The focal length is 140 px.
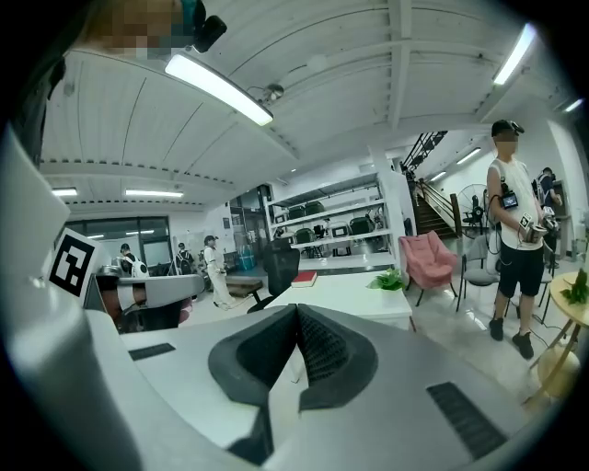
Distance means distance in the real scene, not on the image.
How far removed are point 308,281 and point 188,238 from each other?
4313 millimetres

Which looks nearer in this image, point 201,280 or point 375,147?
point 201,280

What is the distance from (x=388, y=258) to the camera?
188.2 cm

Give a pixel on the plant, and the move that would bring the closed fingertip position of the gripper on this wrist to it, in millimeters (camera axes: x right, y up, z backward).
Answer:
(390,280), offset (425, -138, -426)

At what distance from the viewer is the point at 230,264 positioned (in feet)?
16.54

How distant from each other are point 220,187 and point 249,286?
8.921 feet

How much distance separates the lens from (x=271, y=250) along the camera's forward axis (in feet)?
5.91

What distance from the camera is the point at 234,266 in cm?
514.1

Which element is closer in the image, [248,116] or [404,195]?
[248,116]

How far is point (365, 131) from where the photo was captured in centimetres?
207.4

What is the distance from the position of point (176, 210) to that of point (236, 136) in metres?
3.49

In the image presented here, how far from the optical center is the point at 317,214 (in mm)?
2110

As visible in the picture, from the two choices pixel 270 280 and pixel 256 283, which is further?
pixel 256 283

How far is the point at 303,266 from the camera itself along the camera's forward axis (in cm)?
246.4

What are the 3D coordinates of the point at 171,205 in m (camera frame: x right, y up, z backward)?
(-3.997, 1.009, -3.552)

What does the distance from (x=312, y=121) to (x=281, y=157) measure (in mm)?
1124

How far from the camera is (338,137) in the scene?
7.647 feet

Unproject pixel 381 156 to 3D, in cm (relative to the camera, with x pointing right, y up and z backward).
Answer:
(152.1, 142.5, -204.8)
